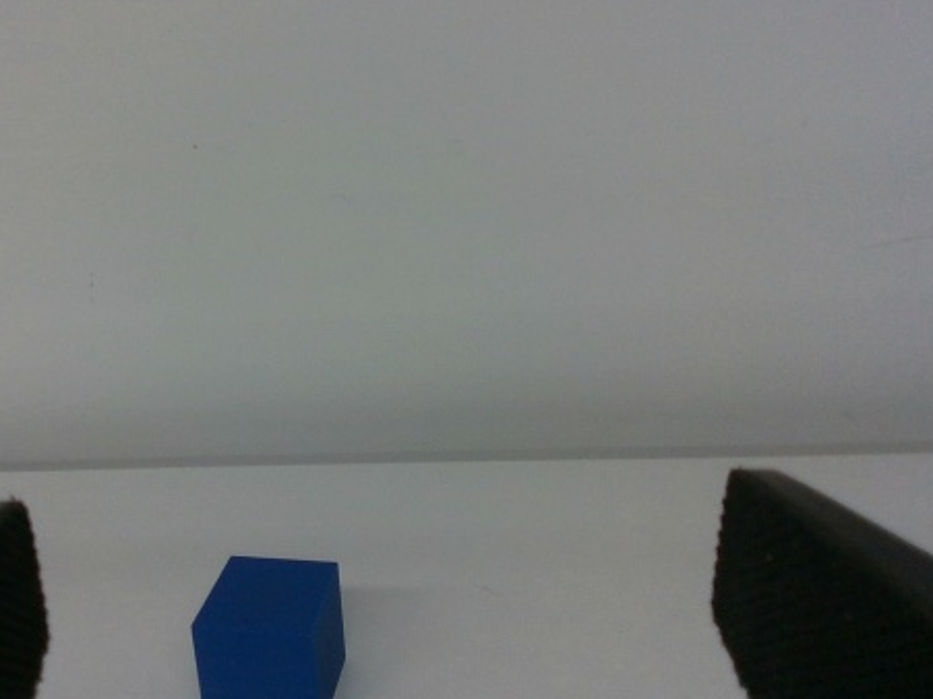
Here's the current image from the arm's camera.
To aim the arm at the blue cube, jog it 3.5 centimeters left and 16.8 centimeters down.
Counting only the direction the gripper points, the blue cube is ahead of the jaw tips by 20.9 centimeters.
